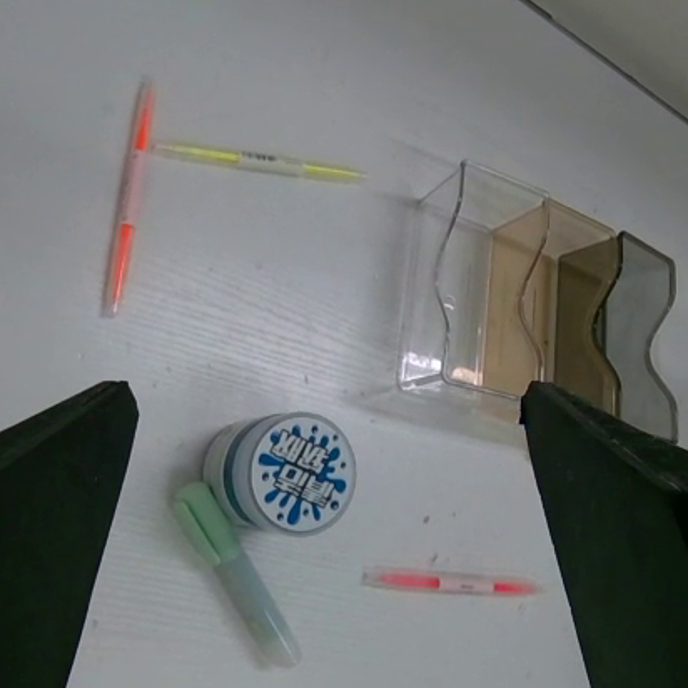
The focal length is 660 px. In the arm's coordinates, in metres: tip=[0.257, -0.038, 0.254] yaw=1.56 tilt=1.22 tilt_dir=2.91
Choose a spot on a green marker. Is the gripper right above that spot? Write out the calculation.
Green marker: at (199, 513)
Spot straight below the gripper: (115, 457)
Error right in the picture ~ 0.043 m
Error up in the picture ~ -0.031 m
Picture right, in the arm's axes = (cos(yaw), sin(yaw)) = (cos(1.56), sin(1.56)) = (0.011, 1.000)
Picture up, in the arm's axes = (-sin(yaw), cos(yaw)) = (-1.000, 0.011)
Move = error right * picture right + error up * picture up = 0.043 * (0.011, 1.000) + (-0.031) * (-1.000, 0.011) = (0.031, 0.043) m
Goal = tip + move = (0.257, -0.038) + (0.031, 0.043) = (0.288, 0.005) m
Distance to move = sqrt(0.031**2 + 0.043**2) = 0.053 m
Lined up (within 0.02 m)? 0.053 >= 0.02, so no
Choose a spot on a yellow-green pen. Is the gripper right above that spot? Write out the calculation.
Yellow-green pen: at (242, 159)
Spot straight below the gripper: (115, 457)
Error right in the picture ~ 0.064 m
Error up in the picture ~ 0.195 m
Picture right, in the arm's axes = (cos(yaw), sin(yaw)) = (cos(1.56), sin(1.56)) = (0.011, 1.000)
Picture up, in the arm's axes = (-sin(yaw), cos(yaw)) = (-1.000, 0.011)
Move = error right * picture right + error up * picture up = 0.064 * (0.011, 1.000) + 0.195 * (-1.000, 0.011) = (-0.194, 0.066) m
Goal = tip + move = (0.257, -0.038) + (-0.194, 0.066) = (0.063, 0.028) m
Distance to move = sqrt((-0.194)**2 + 0.066**2) = 0.205 m
Lined up (within 0.02 m)? 0.205 >= 0.02, so no
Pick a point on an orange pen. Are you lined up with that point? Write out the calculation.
Orange pen: at (146, 97)
Spot straight below the gripper: (115, 457)
Error right in the picture ~ -0.001 m
Error up in the picture ~ 0.219 m
Picture right, in the arm's axes = (cos(yaw), sin(yaw)) = (cos(1.56), sin(1.56)) = (0.011, 1.000)
Picture up, in the arm's axes = (-sin(yaw), cos(yaw)) = (-1.000, 0.011)
Move = error right * picture right + error up * picture up = -0.001 * (0.011, 1.000) + 0.219 * (-1.000, 0.011) = (-0.219, 0.001) m
Goal = tip + move = (0.257, -0.038) + (-0.219, 0.001) = (0.038, -0.037) m
Distance to move = sqrt((-0.219)**2 + 0.001**2) = 0.219 m
Lined up (within 0.02 m)? 0.219 >= 0.02, so no
